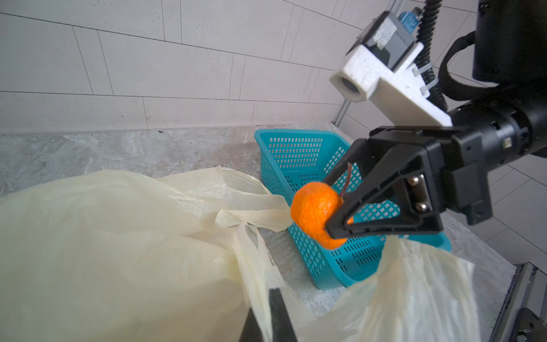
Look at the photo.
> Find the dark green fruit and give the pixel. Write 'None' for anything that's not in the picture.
None
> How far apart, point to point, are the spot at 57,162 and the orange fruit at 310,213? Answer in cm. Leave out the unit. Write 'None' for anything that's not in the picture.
51.2
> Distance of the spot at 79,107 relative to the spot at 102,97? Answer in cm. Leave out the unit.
5.4
